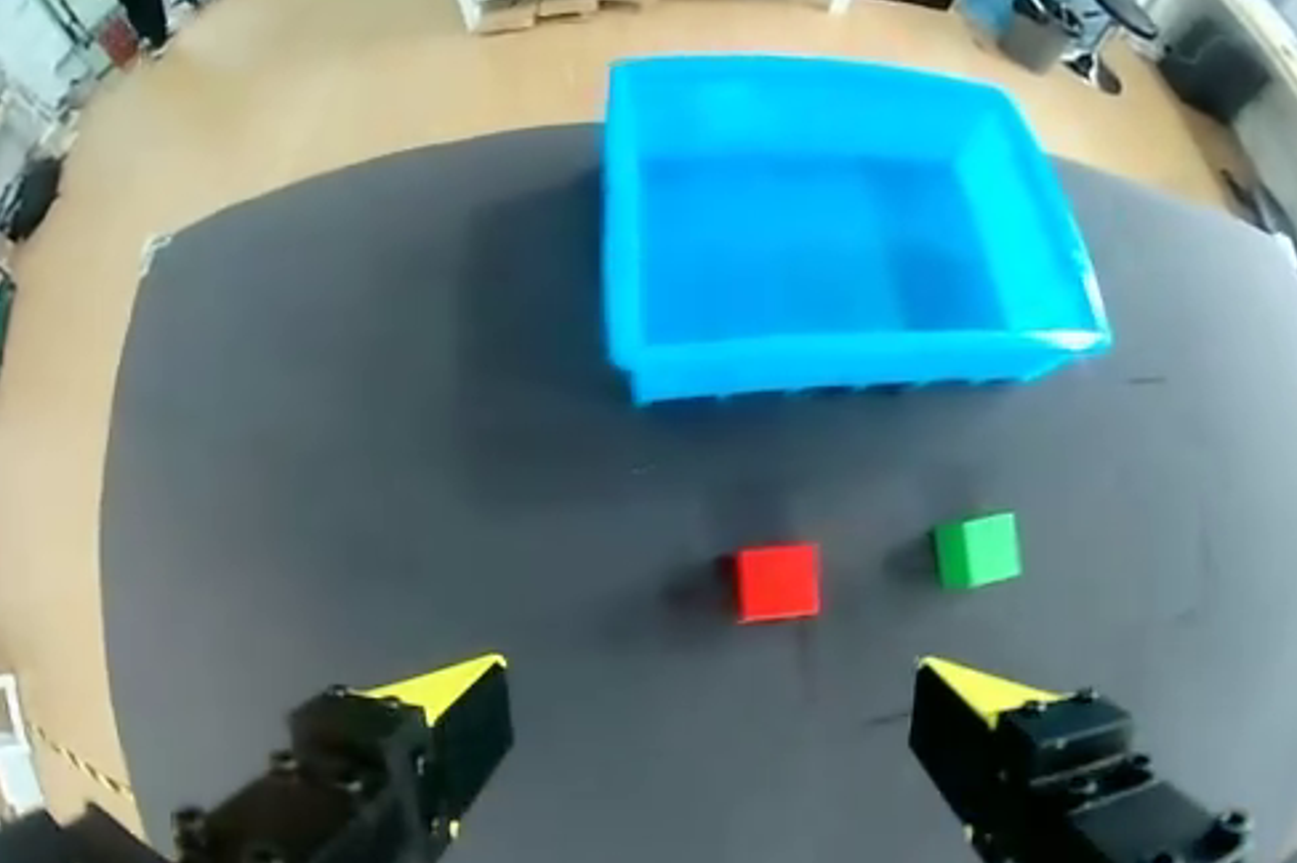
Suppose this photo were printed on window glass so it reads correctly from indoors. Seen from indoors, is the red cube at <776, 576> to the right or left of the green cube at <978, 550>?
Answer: left
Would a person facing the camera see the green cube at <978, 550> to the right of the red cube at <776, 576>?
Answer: no
